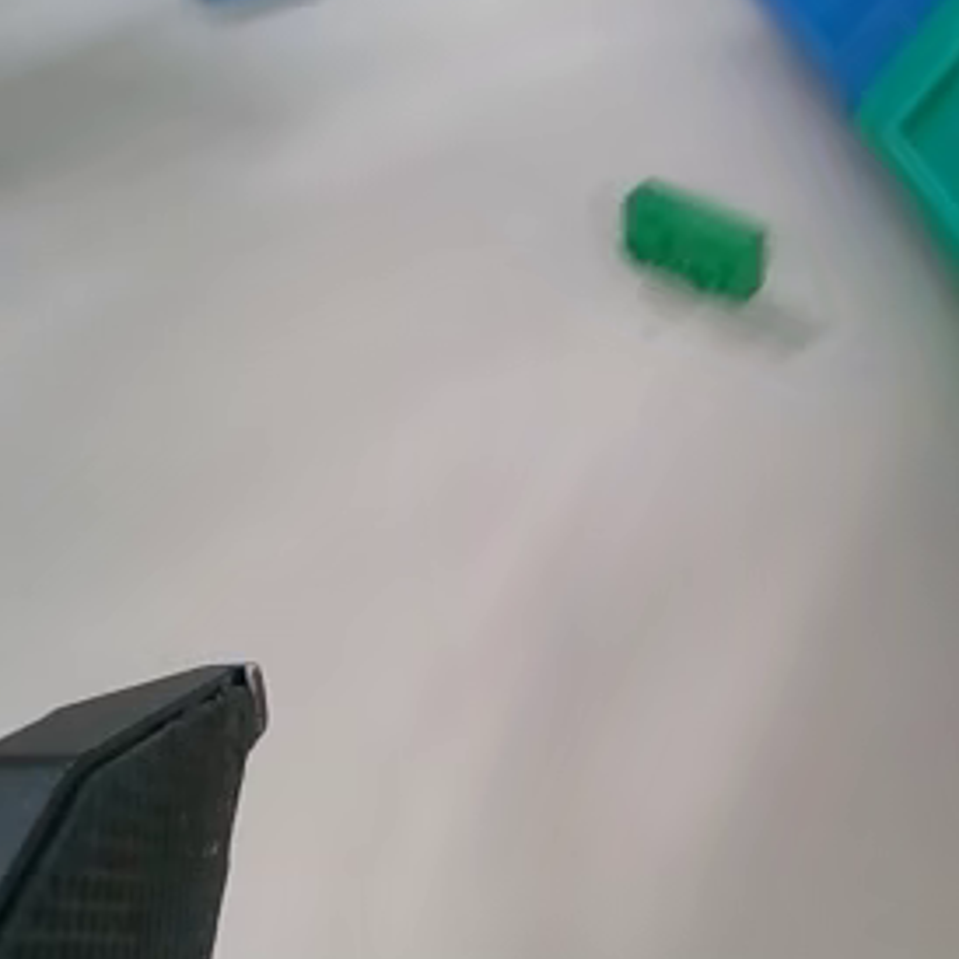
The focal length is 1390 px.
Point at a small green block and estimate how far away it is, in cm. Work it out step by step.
Pixel: (680, 236)
Opposite edges: (624, 209), (764, 274)
Apparent size = √((764 − 624)² + (274 − 209)²) = 154 px
True size ≈ 3.4 cm
Distance from the camera = focal length × true size / apparent size = 1390 × 3.4 / 154 = 30.7 cm
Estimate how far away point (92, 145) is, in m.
0.336
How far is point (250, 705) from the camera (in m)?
0.099
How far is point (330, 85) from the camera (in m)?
0.358
